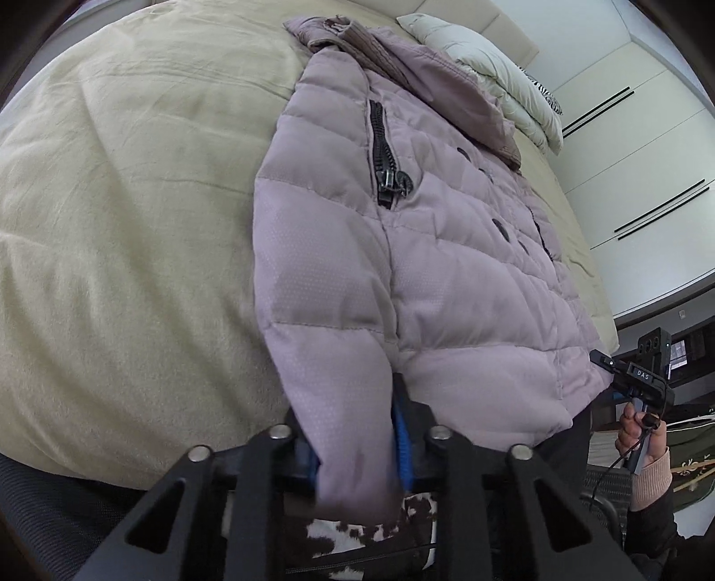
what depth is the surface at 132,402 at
6.9 centimeters.

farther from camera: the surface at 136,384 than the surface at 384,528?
Nope.

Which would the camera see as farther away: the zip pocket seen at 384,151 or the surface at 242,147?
The zip pocket seen at 384,151.

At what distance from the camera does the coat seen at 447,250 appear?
16.2 centimeters.

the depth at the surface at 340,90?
17.9 centimeters.

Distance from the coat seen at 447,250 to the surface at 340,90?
16.6 centimeters.

